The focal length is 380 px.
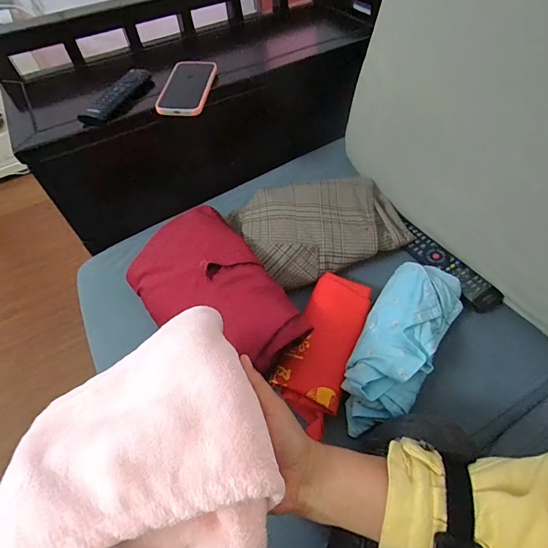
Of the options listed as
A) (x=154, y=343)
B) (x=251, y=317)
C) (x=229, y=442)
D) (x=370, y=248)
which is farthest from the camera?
(x=370, y=248)

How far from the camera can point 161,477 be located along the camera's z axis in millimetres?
278

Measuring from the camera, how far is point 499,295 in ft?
1.905

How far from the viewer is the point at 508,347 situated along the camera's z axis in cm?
55.9

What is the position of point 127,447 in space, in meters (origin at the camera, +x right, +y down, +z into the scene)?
(-0.105, 0.125, 0.286)

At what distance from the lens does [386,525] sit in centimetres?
30.9

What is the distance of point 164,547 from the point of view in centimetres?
30.8

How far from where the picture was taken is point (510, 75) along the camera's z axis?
391 millimetres

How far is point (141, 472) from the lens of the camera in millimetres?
278

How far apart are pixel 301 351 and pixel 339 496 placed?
24.6 cm

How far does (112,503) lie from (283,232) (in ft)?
1.505

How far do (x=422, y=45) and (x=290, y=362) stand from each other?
50.7 centimetres

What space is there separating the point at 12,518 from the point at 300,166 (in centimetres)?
74.0

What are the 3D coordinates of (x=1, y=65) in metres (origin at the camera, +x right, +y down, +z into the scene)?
(-0.553, -0.426, 0.770)

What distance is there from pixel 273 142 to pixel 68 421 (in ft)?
2.634

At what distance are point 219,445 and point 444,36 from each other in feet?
1.844

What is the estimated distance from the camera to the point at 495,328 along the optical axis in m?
0.572

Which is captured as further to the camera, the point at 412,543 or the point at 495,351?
the point at 495,351

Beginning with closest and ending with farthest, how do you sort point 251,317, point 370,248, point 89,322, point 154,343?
point 154,343 → point 251,317 → point 370,248 → point 89,322

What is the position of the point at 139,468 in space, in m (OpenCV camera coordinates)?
(-0.094, 0.137, 0.279)

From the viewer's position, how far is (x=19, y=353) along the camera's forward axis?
45.18 inches

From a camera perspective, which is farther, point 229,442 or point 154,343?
point 154,343
